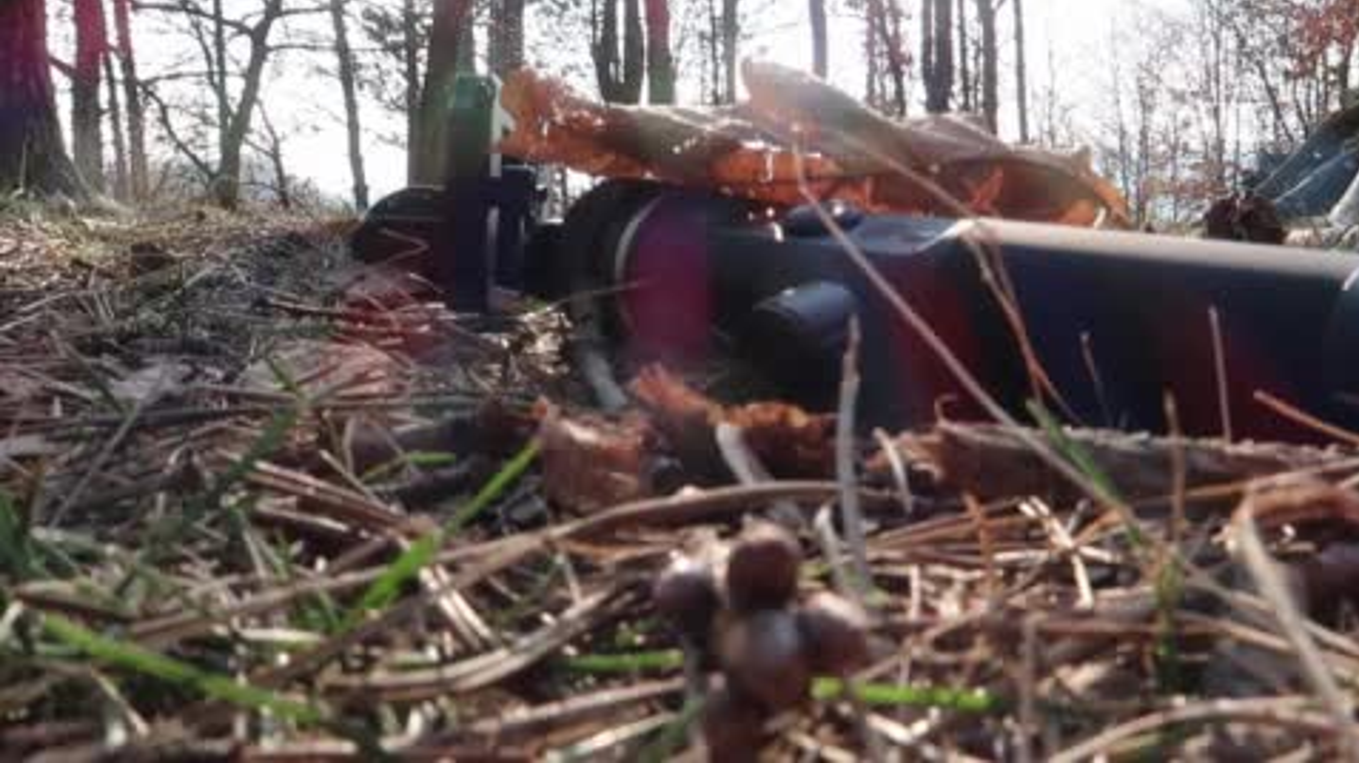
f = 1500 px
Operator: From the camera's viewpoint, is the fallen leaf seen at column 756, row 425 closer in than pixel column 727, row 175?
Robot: yes
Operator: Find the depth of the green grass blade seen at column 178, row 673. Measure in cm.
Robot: roughly 19.2 cm
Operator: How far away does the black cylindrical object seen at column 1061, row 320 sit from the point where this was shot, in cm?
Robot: roughly 31.6 cm
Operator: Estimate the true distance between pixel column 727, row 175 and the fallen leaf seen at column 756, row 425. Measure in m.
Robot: roughly 0.175 m
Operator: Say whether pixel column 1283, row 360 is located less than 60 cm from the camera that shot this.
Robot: yes
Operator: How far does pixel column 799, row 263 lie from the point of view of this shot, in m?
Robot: roughly 0.361 m
